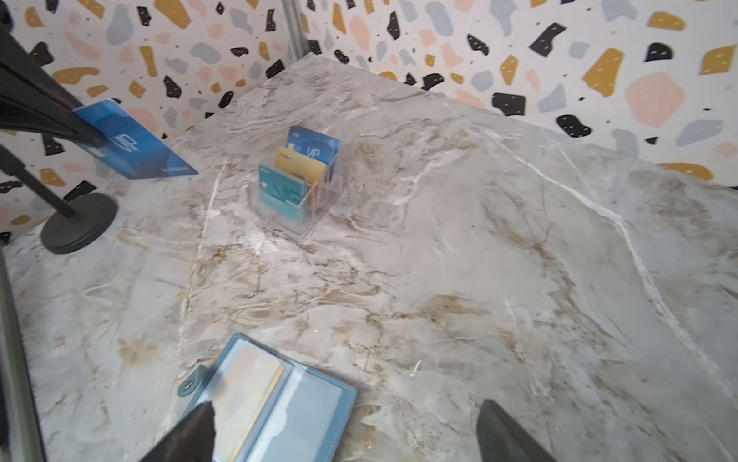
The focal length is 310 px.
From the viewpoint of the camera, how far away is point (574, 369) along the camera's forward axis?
0.931 ft

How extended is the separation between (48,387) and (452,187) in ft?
1.781

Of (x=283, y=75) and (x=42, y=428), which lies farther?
(x=283, y=75)

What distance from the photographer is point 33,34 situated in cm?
45.4

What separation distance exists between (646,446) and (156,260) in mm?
555

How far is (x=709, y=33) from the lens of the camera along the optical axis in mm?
352

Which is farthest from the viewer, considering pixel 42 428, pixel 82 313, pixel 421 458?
pixel 82 313

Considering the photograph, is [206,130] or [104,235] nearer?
[104,235]

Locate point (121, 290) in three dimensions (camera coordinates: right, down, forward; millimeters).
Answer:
(-336, 76, 387)

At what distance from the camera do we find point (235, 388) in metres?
0.290

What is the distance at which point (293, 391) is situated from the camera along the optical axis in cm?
28.2

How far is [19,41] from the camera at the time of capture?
44.6cm

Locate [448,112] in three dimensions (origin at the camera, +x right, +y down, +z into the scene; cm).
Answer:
(13.2, -18.6, 53.9)

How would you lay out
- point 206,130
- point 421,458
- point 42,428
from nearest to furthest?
1. point 421,458
2. point 42,428
3. point 206,130

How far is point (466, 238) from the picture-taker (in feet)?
1.245

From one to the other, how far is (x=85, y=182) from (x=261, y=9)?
1.664 ft

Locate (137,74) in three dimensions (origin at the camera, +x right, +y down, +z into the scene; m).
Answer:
(-0.449, -0.283, 0.570)

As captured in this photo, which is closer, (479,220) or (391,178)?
(479,220)

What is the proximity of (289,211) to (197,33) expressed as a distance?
0.476 m

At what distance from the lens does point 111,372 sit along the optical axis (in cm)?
32.1

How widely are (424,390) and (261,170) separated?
334 mm

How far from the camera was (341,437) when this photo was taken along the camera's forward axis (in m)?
0.267

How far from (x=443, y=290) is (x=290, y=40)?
71.5 centimetres
